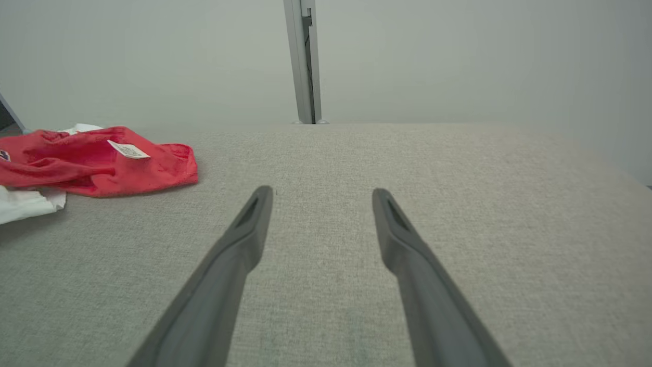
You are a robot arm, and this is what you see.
**Question:** Where along the depth axis is the point at (188, 228), counting from the camera, in centimeters? A rough figure will do. Just the number.
**Answer:** 21

**Question:** I'd like the distance from the camera to the point at (285, 64). I need it in centimeters. A rough figure will do. Just the number.
**Answer:** 60

**Question:** depth of the garment at (97, 161)
I need it in centimeters. A rough figure will do. Just the number.
**Answer:** 26

**Question:** From the garment at (97, 161), how far is the point at (324, 241), in centimeters? A rough figure will do. Just the number.
**Answer:** 26

**Question:** I need to know: is the point at (397, 348) over 7.8 centimetres from the camera? Return a boolean.
**Answer:** True

**Question:** Can you tell how far the point at (324, 241) is from the camera, in centimeters? A rough figure will do. Just the number.
**Answer:** 20

